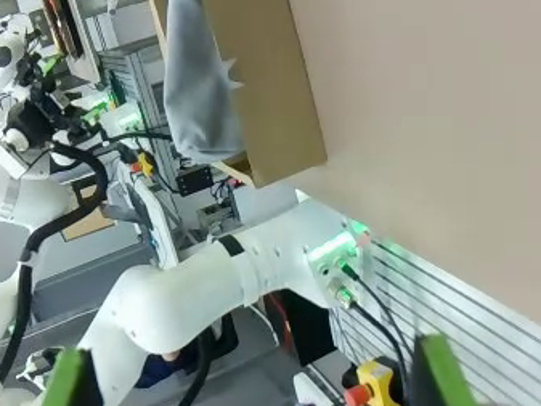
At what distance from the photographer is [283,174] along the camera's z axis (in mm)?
585

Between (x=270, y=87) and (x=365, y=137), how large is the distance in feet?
0.354

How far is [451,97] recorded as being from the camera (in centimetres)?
38.8

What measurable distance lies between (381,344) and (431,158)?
0.606 m

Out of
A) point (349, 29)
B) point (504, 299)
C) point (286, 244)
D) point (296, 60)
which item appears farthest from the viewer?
point (286, 244)

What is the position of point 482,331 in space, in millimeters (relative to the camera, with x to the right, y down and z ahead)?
(269, 161, 687)

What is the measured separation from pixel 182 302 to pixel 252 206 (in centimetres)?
179.4

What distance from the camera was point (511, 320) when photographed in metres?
0.630

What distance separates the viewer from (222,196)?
8.651 ft

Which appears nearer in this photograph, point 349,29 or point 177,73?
point 349,29

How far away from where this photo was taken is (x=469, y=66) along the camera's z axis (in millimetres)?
360

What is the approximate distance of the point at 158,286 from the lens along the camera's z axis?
0.807m

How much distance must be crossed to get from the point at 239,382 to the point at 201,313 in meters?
3.719

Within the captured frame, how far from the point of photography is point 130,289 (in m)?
0.812

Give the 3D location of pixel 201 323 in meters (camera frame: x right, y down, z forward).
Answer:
(-0.100, 0.177, 0.834)

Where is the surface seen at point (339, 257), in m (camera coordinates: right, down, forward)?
(0.109, 0.085, 0.898)

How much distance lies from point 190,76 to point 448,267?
33.2 centimetres

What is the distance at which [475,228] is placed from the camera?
16.44 inches

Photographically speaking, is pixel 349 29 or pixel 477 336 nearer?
pixel 349 29

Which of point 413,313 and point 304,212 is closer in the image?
point 413,313

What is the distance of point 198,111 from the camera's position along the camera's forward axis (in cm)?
61.3

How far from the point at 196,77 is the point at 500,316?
1.467 ft

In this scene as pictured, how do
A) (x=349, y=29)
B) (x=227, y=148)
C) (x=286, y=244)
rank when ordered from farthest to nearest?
(x=286, y=244), (x=227, y=148), (x=349, y=29)
